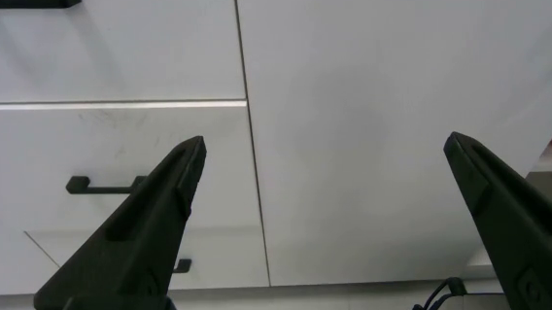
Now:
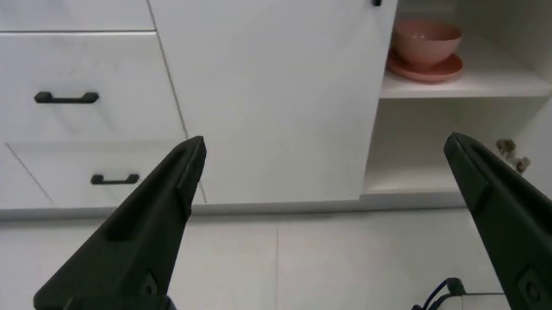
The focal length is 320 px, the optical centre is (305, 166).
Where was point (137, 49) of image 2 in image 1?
[219, 124]
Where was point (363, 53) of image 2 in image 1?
[532, 125]
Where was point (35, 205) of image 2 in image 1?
hidden
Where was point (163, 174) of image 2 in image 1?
on the gripper
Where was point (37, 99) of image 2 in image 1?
[69, 189]
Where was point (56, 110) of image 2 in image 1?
[93, 196]
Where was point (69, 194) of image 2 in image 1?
hidden
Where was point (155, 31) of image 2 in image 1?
[246, 100]
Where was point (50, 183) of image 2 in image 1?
hidden
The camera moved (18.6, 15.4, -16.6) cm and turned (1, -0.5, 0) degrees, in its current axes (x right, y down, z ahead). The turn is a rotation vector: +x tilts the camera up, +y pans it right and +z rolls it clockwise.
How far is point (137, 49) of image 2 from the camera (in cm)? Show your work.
Match in image 1: (219, 124)
Lens distortion: small
Without the rotation = (219, 124) rotated by (-1, 0.5, 0) degrees = (222, 130)
Parallax in x = 222 − 137 = 85 px
Pixels from centre = 222 − 305 = -83 px
Depth = (focal length × move right − pixels from centre × move ahead) / parallax = (320 × 18.6 − (-83) × (-16.6)) / 85 = (5952 − 1377.8) / 85 = 4574.2 / 85 = 53.8 cm
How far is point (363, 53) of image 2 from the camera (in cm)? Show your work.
Match in image 1: (532, 125)
Lens distortion: small
Without the rotation = (532, 125) rotated by (-1, 0.5, 0) degrees = (536, 130)
Parallax in x = 536 − 363 = 173 px
Pixels from centre = 536 − 305 = 231 px
Depth = (focal length × move right − pixels from centre × move ahead) / parallax = (320 × 18.6 − 231 × (-16.6)) / 173 = (5952 − (-3834.6)) / 173 = 9786.6 / 173 = 56.6 cm
